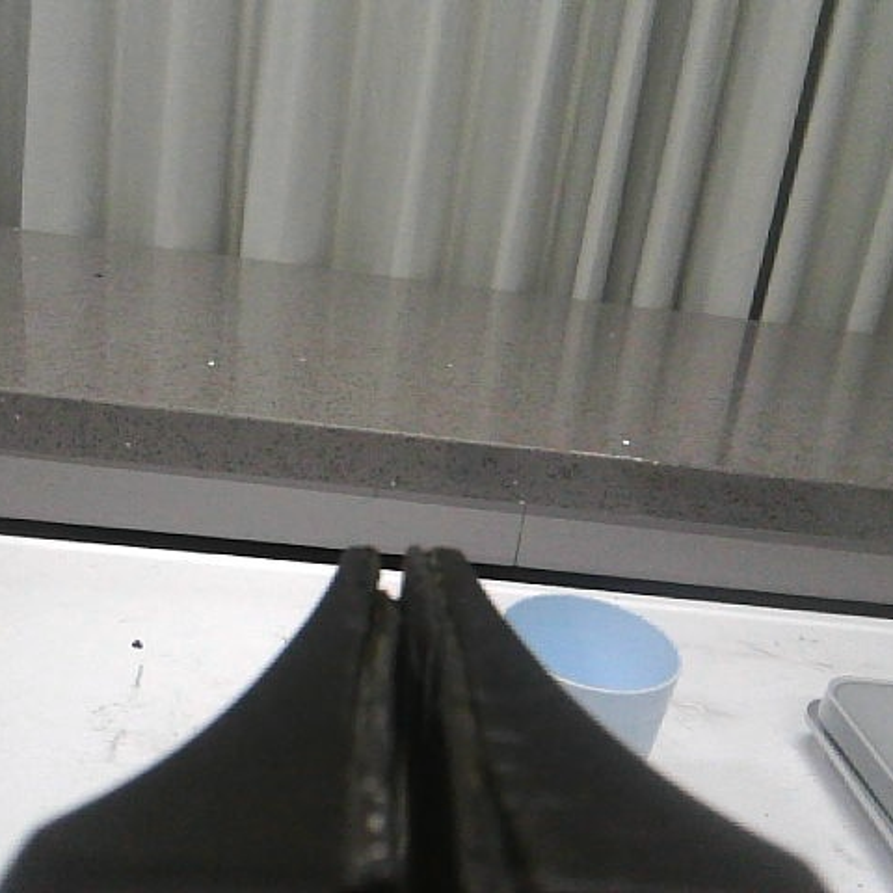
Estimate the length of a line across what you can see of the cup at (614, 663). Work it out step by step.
Real size ≈ 7.5 cm
Edges: (540, 595), (664, 708)
Apparent size = √((664 − 540)² + (708 − 595)²) = 168 px
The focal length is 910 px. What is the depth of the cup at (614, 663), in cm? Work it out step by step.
Distance = focal length × real size ÷ apparent size = 910 × 7.5 ÷ 168 = 40.6 cm
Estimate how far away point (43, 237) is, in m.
1.09
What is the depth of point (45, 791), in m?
0.38
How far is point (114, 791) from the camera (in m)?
0.07
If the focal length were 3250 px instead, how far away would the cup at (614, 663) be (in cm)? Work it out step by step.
Distance = focal length × real size ÷ apparent size = 3250 × 7.5 ÷ 168 = 145.1 cm
